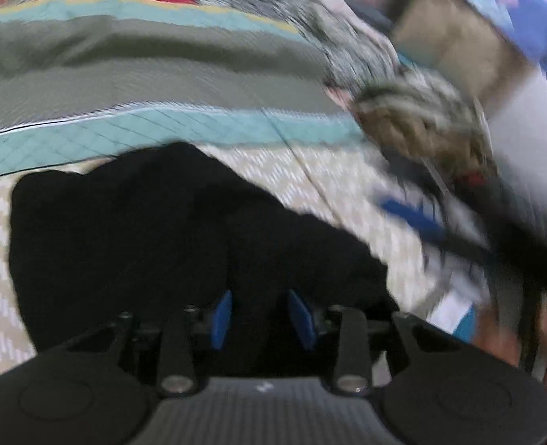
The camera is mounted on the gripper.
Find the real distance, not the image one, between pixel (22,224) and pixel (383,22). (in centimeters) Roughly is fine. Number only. 107
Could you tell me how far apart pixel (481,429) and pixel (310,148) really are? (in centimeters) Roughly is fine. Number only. 45
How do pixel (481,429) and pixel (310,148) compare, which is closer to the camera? pixel (481,429)
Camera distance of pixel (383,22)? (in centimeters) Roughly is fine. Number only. 79
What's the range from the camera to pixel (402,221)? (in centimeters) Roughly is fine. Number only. 43
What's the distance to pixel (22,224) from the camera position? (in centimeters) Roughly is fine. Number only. 15
